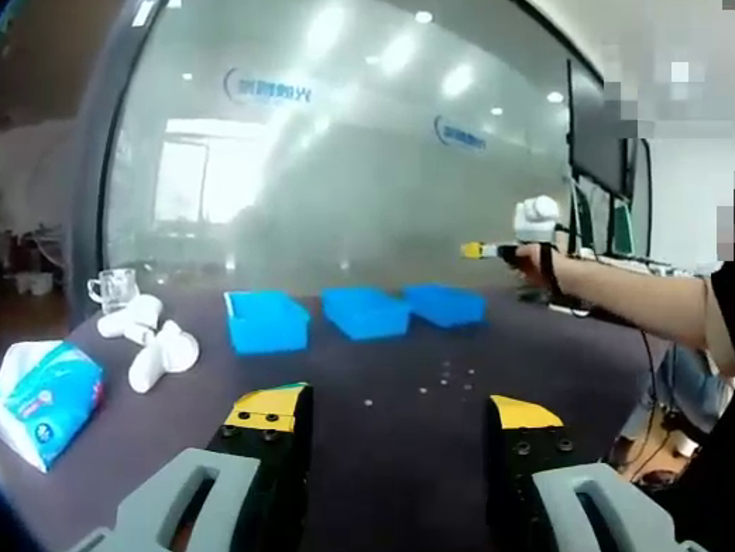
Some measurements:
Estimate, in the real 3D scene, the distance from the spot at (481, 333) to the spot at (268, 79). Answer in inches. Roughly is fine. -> approximately 31 in
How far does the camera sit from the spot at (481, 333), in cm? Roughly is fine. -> approximately 54 cm
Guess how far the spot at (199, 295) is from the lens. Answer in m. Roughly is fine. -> approximately 0.66 m
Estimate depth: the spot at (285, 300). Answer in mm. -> approximately 537 mm
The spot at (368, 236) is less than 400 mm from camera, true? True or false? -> false
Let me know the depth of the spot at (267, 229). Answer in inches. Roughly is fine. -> approximately 28 in
